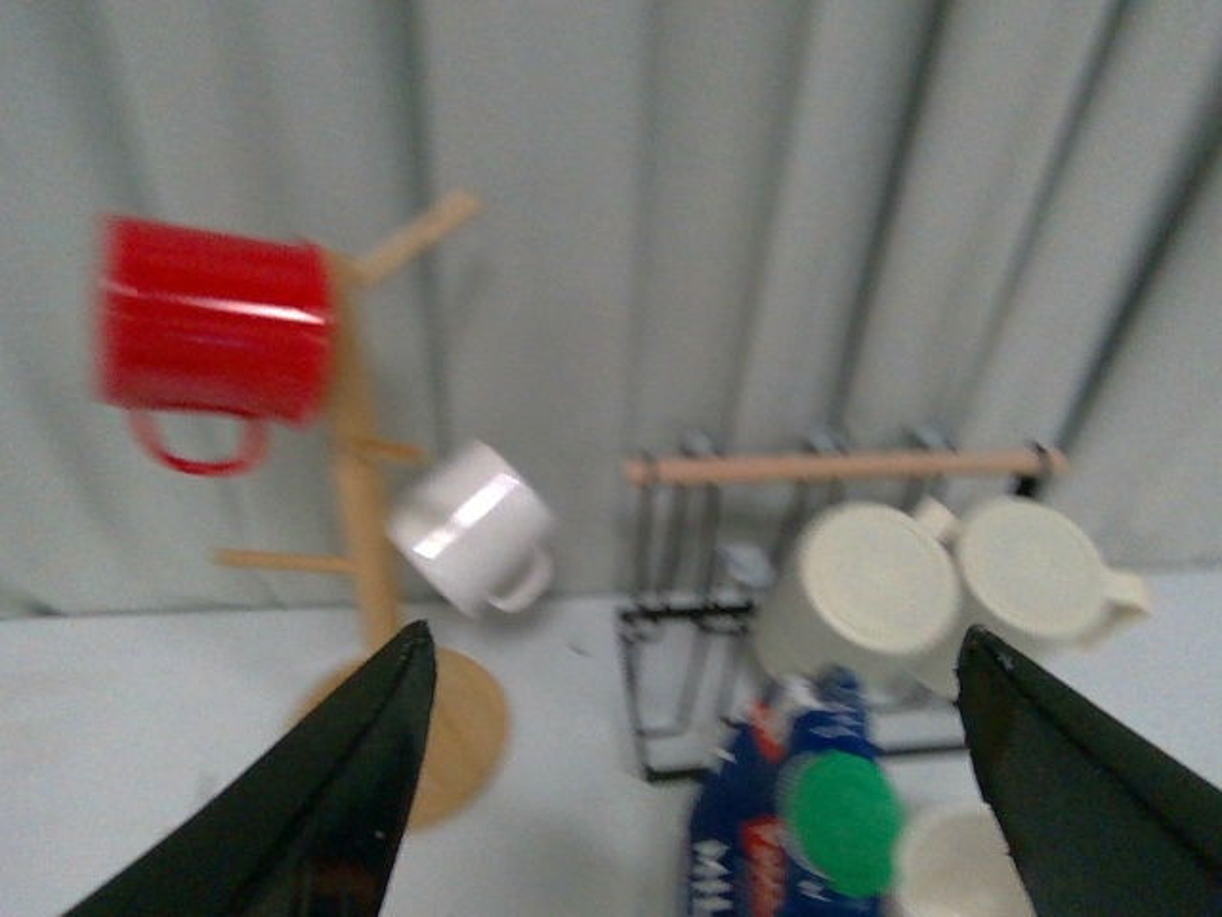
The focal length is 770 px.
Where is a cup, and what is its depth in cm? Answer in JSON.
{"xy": [472, 526], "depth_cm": 37.1}
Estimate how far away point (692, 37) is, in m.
0.324
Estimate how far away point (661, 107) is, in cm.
34.4
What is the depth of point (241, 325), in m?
0.258
